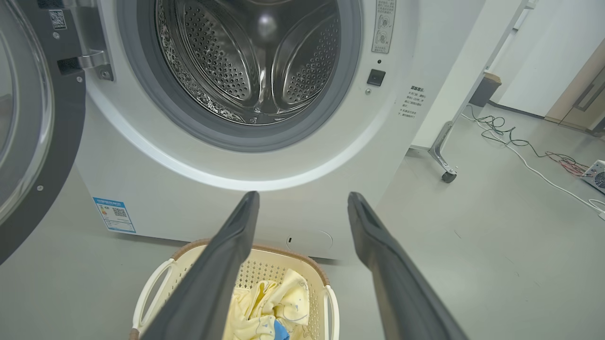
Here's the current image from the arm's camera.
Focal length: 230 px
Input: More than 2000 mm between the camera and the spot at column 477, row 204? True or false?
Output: False.
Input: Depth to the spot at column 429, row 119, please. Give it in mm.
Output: 1086 mm.
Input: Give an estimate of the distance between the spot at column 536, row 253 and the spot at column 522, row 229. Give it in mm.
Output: 126 mm.
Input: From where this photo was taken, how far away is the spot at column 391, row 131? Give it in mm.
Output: 373 mm.
